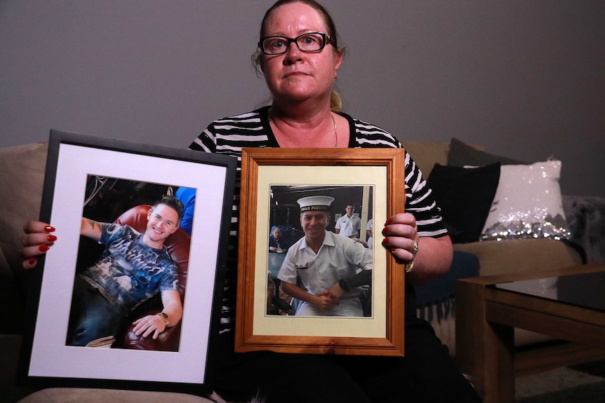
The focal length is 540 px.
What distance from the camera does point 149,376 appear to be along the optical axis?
33.4 inches

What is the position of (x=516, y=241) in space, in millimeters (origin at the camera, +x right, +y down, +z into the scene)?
(918, 172, 2312)

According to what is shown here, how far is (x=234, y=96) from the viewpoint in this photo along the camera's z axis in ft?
8.84

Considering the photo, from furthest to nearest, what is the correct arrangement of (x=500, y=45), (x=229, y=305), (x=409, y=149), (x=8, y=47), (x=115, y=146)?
(x=500, y=45) > (x=409, y=149) > (x=8, y=47) > (x=229, y=305) > (x=115, y=146)

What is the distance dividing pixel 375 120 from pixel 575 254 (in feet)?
4.32

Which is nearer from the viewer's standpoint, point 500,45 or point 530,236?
point 530,236

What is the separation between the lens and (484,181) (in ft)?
8.25

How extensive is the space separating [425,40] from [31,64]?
7.34 feet

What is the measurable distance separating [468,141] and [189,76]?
1.93m

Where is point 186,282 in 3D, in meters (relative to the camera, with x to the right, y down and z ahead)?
(-0.19, 0.13, 0.88)

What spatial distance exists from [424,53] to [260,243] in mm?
2756

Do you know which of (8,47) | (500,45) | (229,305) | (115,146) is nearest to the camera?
(115,146)

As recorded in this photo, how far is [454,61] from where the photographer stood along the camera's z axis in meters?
3.48

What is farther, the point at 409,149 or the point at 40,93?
the point at 409,149

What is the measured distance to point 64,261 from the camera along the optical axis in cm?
84

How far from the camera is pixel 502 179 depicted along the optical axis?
8.54ft

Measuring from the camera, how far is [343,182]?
94 cm

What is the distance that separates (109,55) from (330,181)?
1.81m

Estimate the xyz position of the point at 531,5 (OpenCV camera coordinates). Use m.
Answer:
(1.63, -1.39, 3.83)

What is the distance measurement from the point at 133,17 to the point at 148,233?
72.6 inches

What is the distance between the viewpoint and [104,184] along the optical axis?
2.82ft

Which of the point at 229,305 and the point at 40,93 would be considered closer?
the point at 229,305

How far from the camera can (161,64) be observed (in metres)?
2.49
